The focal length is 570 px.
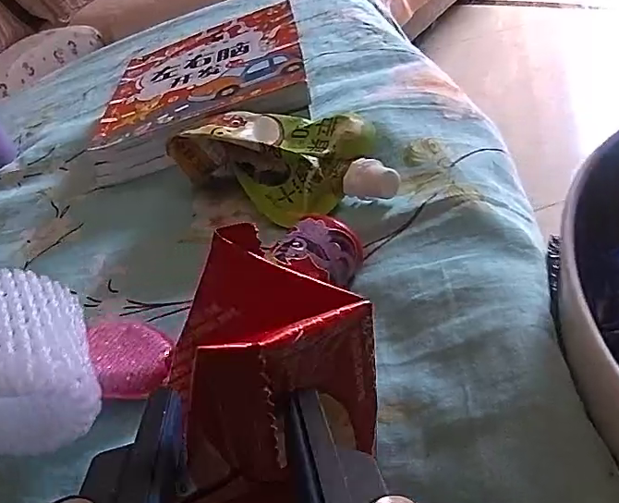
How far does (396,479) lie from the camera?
0.552 feet

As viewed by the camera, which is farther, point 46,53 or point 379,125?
point 46,53

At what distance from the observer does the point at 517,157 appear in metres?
1.11

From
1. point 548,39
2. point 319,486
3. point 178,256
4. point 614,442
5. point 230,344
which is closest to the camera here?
point 319,486

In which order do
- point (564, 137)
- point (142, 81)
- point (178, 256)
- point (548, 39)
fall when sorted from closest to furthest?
point (178, 256), point (142, 81), point (564, 137), point (548, 39)

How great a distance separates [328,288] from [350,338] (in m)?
0.01

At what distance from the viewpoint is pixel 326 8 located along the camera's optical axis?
525 mm

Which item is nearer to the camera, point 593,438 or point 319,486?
point 319,486

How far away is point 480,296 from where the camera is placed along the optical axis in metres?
0.20

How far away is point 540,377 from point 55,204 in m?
0.35

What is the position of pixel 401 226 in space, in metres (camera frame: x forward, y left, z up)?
(0.252, -0.041, 0.011)

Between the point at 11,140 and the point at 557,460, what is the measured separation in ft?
1.75

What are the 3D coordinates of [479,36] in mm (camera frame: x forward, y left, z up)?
(1569, -525, 634)

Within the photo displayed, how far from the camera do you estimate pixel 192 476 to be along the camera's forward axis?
0.11 m

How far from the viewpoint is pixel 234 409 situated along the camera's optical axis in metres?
0.11

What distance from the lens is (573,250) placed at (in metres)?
0.18

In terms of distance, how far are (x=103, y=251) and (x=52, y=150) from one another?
188 millimetres

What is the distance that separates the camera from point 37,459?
0.22 m

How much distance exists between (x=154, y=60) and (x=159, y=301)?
28.4 centimetres

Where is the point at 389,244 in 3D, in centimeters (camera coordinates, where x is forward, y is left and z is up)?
(24.9, -3.5, 0.3)

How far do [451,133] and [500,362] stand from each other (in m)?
0.16

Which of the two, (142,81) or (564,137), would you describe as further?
(564,137)

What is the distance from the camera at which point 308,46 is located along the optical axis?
466mm
